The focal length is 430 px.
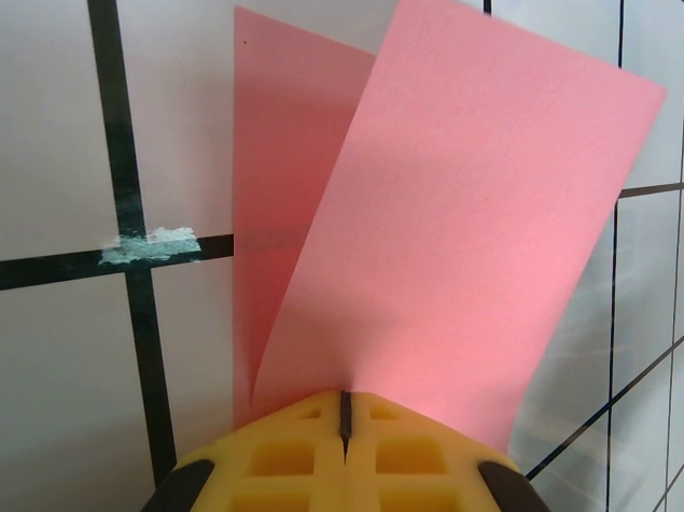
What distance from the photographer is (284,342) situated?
0.086 m

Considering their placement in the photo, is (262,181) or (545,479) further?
(545,479)

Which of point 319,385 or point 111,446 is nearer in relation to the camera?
point 111,446

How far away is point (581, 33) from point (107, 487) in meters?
0.196

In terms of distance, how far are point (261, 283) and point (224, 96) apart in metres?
0.035

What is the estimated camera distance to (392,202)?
8.2cm

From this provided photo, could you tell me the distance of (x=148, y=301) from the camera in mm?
70

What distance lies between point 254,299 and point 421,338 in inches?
1.52

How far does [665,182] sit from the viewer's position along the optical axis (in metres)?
0.232

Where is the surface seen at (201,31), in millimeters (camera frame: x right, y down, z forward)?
(-24, -38, 72)

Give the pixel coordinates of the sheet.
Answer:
(471, 213)

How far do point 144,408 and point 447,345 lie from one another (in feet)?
0.211

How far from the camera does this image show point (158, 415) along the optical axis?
0.236 ft

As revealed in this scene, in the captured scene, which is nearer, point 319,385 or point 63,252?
point 63,252

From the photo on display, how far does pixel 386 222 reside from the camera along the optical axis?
83 millimetres

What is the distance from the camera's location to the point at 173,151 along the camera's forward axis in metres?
0.070

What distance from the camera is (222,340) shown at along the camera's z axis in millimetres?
78

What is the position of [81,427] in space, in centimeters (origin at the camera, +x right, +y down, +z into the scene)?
(-4.0, 2.6, 6.5)
